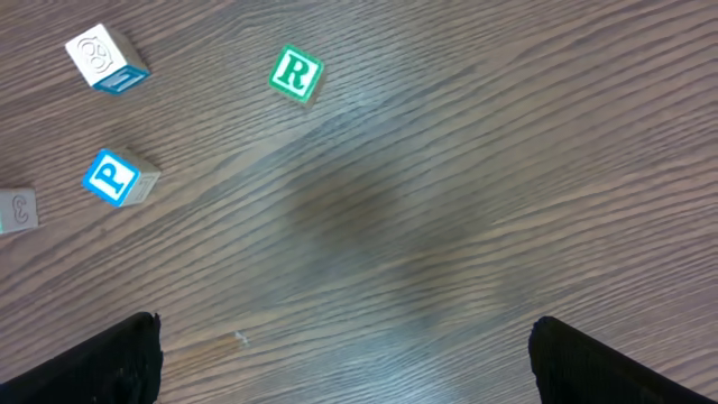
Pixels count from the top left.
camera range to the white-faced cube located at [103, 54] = 232 mm.
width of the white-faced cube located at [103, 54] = 38 mm.
